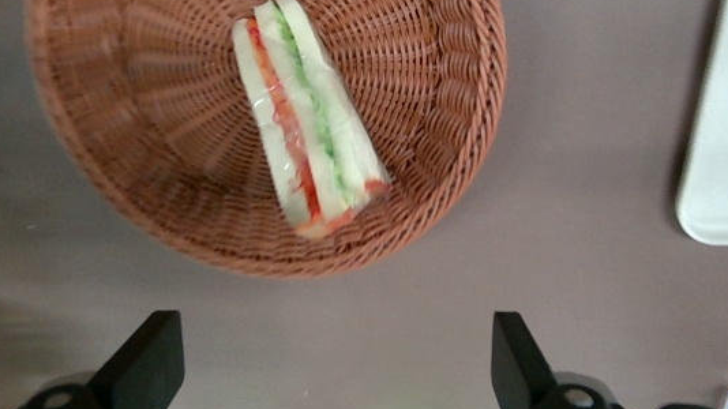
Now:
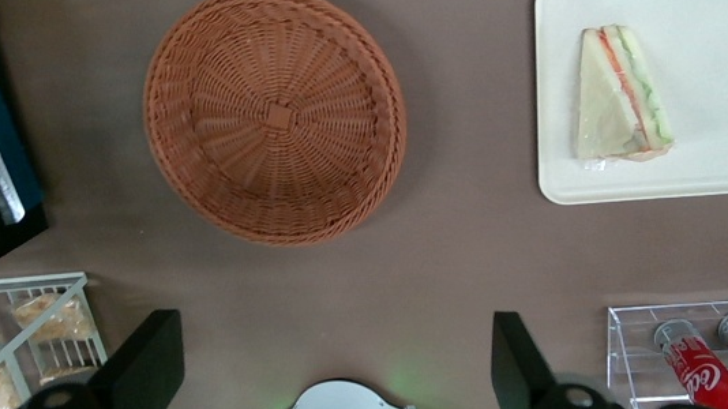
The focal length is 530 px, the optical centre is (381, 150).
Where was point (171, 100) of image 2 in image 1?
[82, 12]
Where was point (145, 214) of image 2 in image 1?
[36, 200]
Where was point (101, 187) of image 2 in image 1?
out of view
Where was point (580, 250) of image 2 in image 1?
[708, 308]
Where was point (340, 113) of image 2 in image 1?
[380, 66]
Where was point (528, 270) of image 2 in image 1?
[625, 330]
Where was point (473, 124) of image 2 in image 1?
[592, 106]
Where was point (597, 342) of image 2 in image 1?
out of view
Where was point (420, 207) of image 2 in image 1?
[482, 228]
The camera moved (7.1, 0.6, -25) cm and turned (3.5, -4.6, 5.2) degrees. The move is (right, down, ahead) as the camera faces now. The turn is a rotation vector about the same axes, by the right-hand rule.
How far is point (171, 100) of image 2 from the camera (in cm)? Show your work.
Same point in image 1: (82, 12)
Lens distortion: small
With the camera's turn undone = (82, 12) rotated by (-3.5, 4.6, -5.2) degrees = (130, 75)
Disparity in x = 130 - 171 = -41 px
Pixels from centre = 130 - 381 = -251 px
Depth = (focal length * move right - pixels from centre * move ahead) / disparity = (530 * 7.1 - (-251) * (-25)) / (-41) = (3763 - 6275) / (-41) = -2512 / (-41) = 61.3 cm
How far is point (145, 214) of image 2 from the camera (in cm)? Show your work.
Same point in image 1: (36, 200)
Lens distortion: small
With the camera's turn undone = (36, 200) rotated by (-3.5, 4.6, -5.2) degrees = (98, 258)
Disparity in x = 98 - 145 = -47 px
Pixels from centre = 98 - 381 = -283 px
Depth = (focal length * move right - pixels from centre * move ahead) / disparity = (530 * 7.1 - (-283) * (-25)) / (-47) = (3763 - 7075) / (-47) = -3312 / (-47) = 70.5 cm
